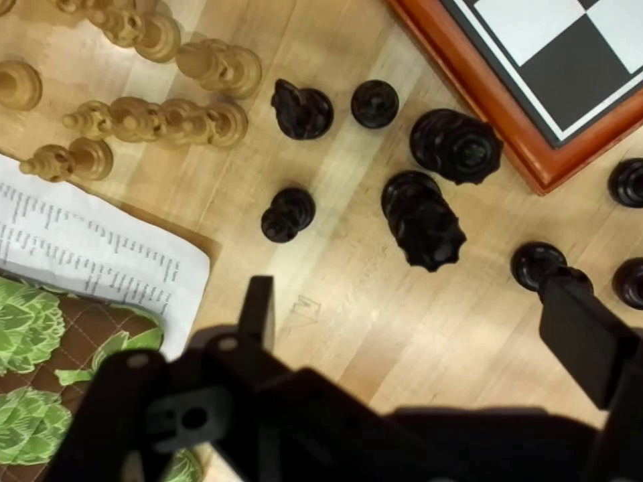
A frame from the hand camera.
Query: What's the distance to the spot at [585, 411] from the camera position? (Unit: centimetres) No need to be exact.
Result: Approximately 32 centimetres
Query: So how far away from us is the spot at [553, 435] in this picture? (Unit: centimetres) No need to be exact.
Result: Approximately 9 centimetres
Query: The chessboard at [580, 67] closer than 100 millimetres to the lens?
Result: No
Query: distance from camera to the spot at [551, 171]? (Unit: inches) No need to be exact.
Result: Approximately 11 inches
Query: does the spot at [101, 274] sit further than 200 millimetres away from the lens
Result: Yes
